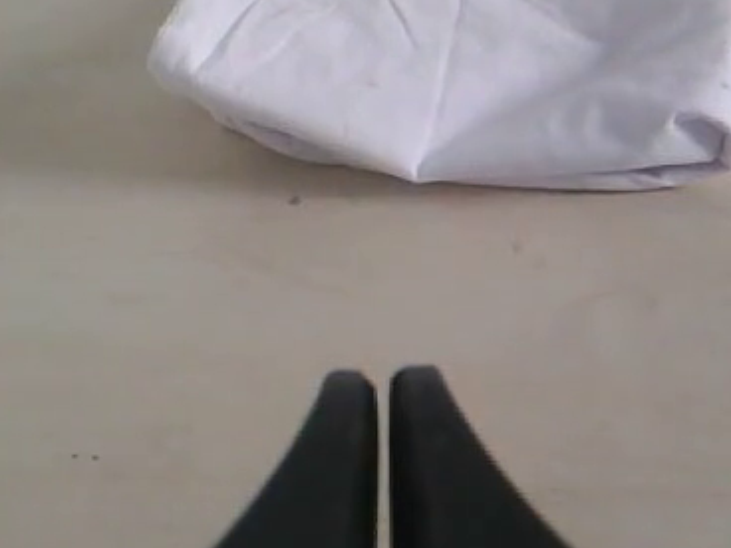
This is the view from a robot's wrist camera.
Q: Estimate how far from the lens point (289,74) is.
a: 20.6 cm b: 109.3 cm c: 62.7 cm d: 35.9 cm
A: d
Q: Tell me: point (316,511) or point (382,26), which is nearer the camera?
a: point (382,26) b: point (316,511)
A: b
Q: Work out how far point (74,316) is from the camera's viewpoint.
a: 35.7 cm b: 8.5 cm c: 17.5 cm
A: a
